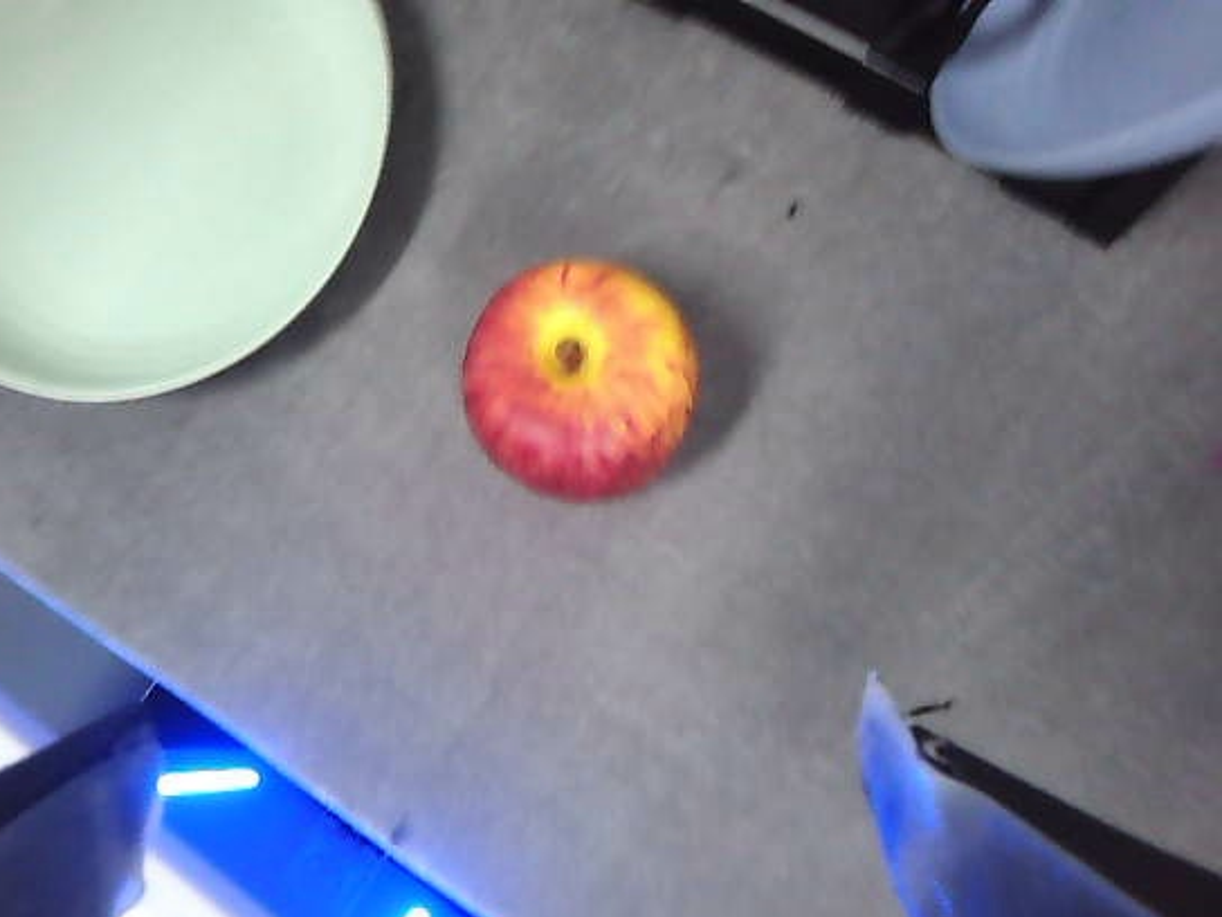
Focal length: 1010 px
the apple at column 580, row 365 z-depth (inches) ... 11.6
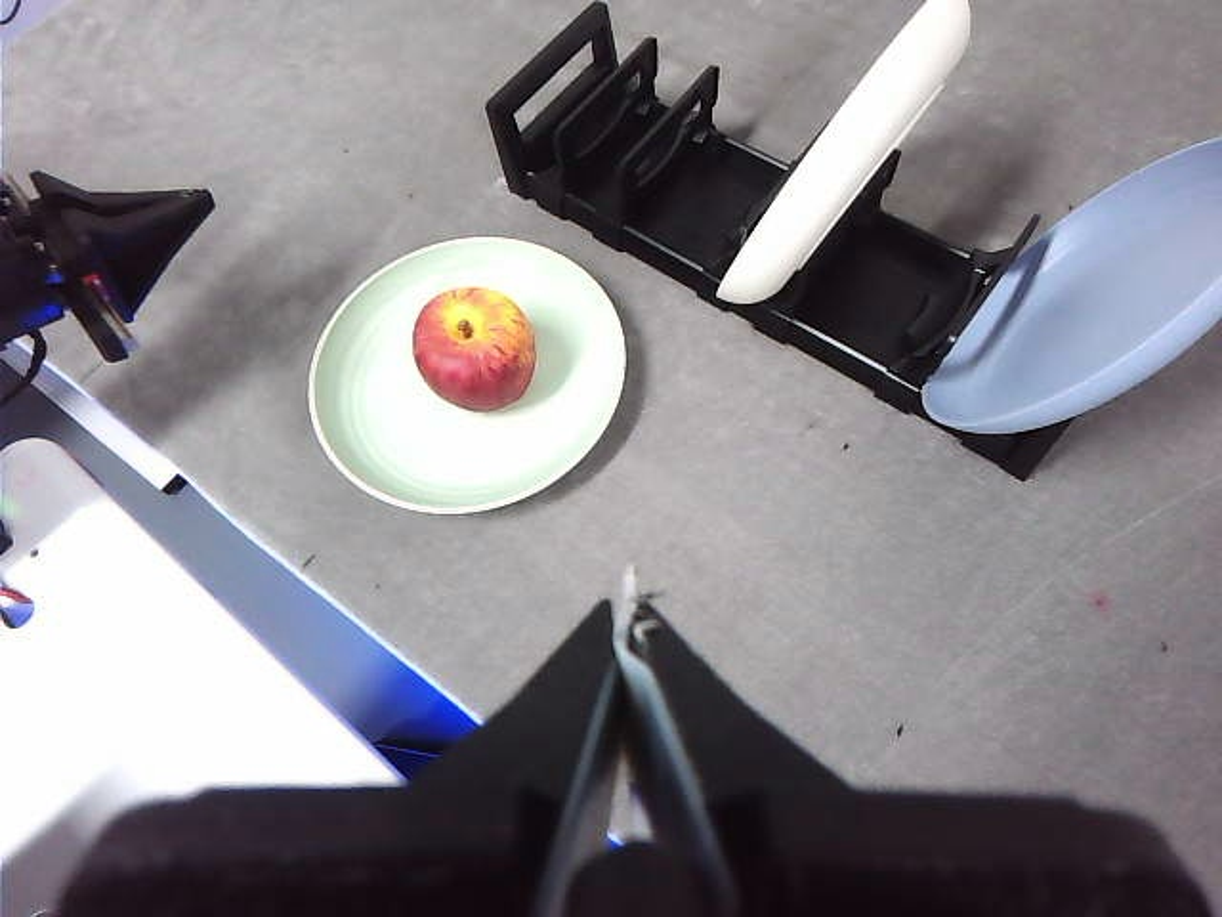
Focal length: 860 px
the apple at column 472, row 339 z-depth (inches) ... 19.7
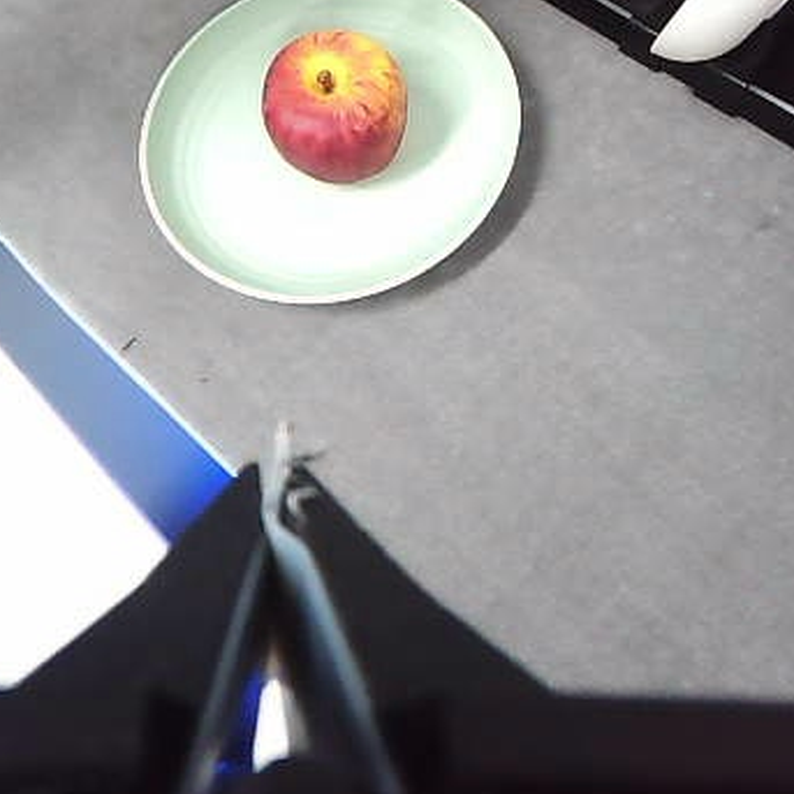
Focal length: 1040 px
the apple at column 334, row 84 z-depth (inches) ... 19.8
